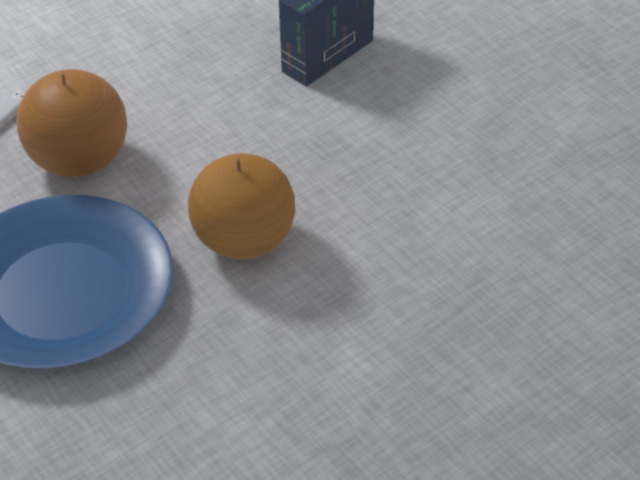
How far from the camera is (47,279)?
930 mm

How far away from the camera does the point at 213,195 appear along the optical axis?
0.901m

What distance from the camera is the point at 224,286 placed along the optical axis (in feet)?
3.046

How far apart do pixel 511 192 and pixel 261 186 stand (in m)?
0.203

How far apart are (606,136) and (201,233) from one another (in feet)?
1.099

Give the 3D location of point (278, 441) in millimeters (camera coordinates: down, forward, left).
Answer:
(128, 839, 26)

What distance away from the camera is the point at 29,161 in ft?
3.341

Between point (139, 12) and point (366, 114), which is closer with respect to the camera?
point (366, 114)

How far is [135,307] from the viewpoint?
901 millimetres

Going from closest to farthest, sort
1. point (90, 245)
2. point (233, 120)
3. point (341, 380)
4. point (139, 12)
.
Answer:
1. point (341, 380)
2. point (90, 245)
3. point (233, 120)
4. point (139, 12)

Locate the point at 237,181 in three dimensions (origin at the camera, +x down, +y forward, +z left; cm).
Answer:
(-4.0, 90.1, 5.6)

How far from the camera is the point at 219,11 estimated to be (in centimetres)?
114.4

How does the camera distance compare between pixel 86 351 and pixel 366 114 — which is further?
pixel 366 114

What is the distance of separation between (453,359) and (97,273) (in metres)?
0.258

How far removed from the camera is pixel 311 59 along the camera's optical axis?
105.8 cm

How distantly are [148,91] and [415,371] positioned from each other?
0.351 metres

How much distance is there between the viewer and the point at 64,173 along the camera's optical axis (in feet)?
3.211
